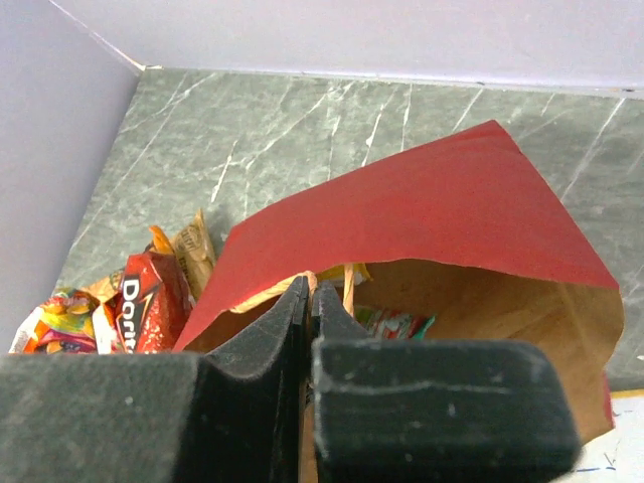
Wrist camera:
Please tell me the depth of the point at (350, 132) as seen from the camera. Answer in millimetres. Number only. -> 550
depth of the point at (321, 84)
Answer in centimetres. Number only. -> 58.9
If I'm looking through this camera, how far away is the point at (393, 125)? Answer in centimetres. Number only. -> 52.7
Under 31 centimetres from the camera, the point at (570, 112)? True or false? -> False
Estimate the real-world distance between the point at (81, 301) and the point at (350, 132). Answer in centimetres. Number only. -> 42.5
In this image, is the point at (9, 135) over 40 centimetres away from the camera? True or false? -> True
